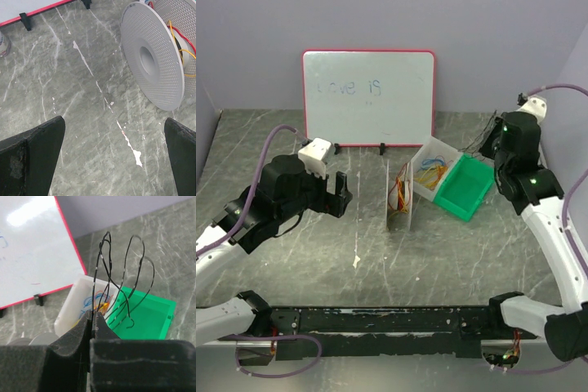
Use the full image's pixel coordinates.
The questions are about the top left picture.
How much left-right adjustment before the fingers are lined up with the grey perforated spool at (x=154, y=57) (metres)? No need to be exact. right by 0.06 m
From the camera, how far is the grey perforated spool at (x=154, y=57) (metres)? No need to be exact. about 0.29 m
